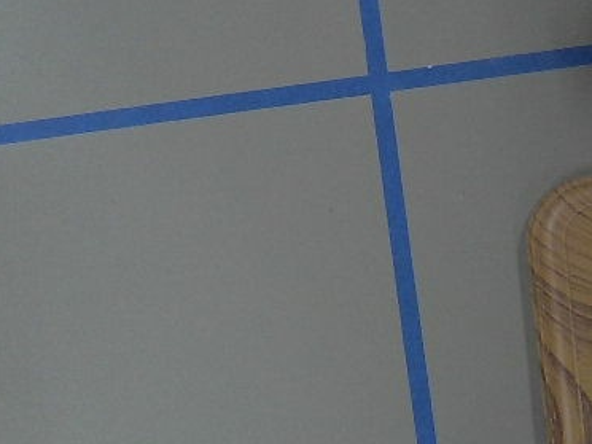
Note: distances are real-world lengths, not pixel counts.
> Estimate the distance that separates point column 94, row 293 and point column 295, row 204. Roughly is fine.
about 4 inches
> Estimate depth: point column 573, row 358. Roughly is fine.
about 14 inches
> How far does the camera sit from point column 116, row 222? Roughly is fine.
about 15 inches
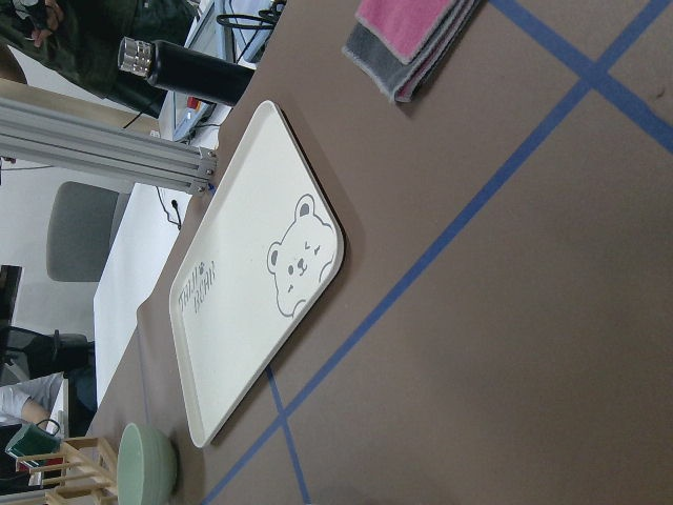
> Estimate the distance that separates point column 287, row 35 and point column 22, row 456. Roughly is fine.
about 36 inches
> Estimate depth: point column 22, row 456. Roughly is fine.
about 36 inches
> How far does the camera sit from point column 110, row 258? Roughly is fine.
about 65 inches
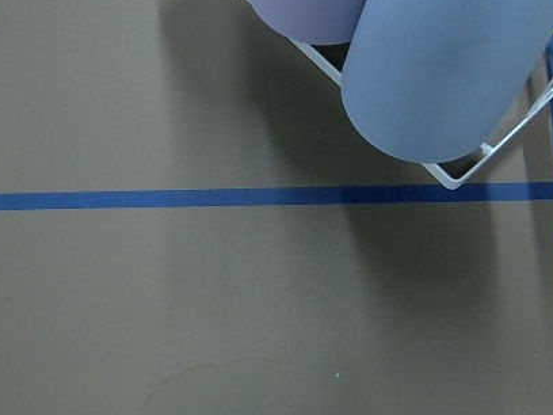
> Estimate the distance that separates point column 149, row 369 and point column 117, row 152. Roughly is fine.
about 5 inches
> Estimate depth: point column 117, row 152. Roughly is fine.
about 15 inches
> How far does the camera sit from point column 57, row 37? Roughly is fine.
about 15 inches
